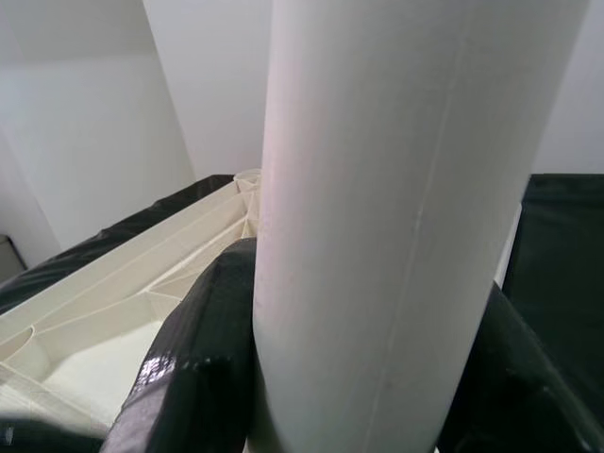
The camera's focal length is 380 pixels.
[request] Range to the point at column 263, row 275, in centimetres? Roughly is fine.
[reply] 6 centimetres.
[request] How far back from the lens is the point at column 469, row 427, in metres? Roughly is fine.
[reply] 0.06 metres.
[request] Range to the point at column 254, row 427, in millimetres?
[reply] 62 millimetres.
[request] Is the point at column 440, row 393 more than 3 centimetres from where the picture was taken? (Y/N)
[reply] Y.
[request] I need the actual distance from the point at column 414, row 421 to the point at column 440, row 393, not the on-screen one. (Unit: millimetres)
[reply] 6 millimetres.
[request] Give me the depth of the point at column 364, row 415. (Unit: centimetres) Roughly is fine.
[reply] 5 centimetres.
